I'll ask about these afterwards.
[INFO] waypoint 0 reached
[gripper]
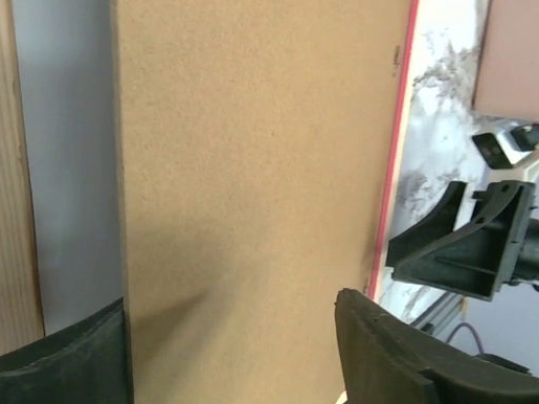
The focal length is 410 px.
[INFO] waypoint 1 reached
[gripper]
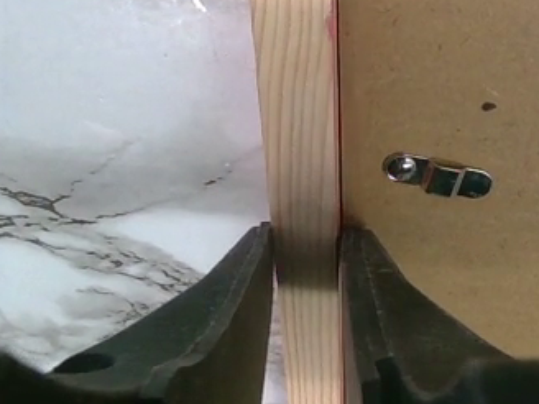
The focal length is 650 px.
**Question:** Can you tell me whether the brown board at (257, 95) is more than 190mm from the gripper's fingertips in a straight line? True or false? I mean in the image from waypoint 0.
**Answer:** False.

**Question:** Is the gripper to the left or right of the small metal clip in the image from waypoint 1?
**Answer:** Left.

